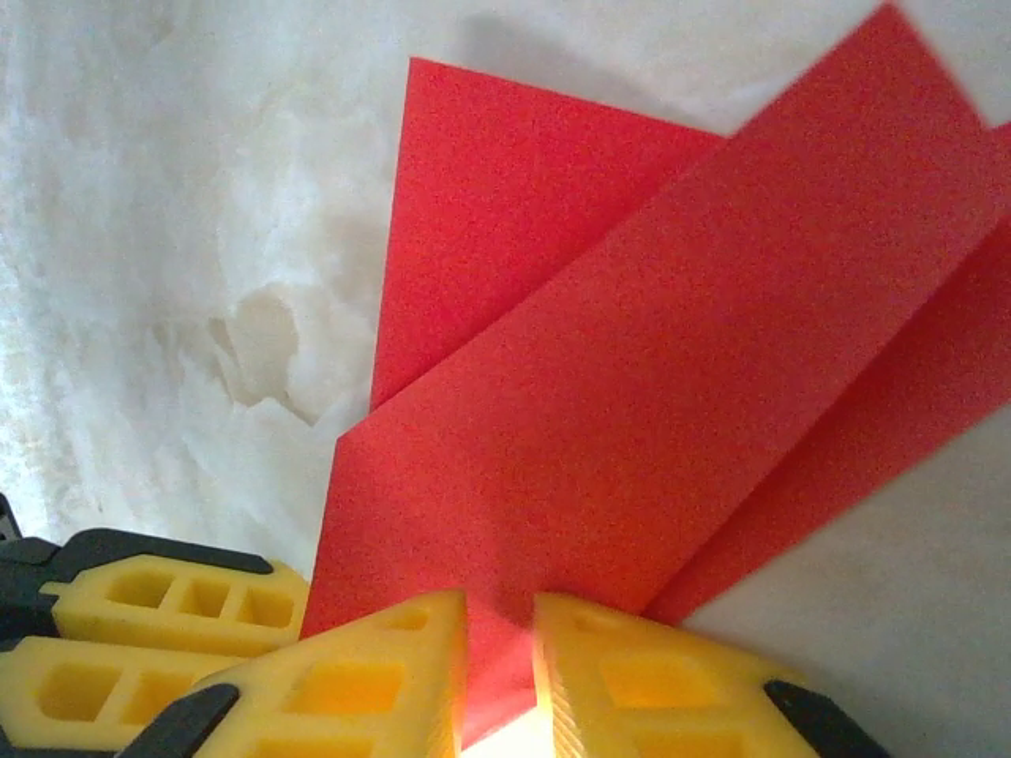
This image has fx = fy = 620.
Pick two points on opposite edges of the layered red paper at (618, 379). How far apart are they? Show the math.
Real span ≈ 8.1 cm
Opposite edges: (379, 407), (996, 336)
Span in the image = √((996 − 379)² + (407 − 336)²) = 621 px
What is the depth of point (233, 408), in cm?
15.2
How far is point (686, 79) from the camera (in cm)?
6.7
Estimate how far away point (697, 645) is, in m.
0.07
